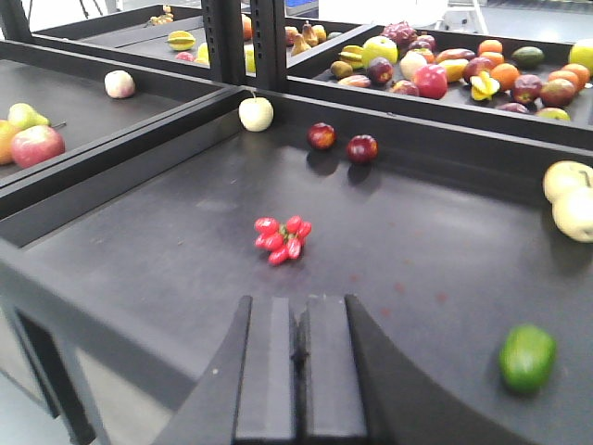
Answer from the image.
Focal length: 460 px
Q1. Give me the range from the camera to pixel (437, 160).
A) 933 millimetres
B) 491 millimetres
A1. A

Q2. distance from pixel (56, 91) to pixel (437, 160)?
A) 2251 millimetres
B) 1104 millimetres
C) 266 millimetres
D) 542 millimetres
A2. B

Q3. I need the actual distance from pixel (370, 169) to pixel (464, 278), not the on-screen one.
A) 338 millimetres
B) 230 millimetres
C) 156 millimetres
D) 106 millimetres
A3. A

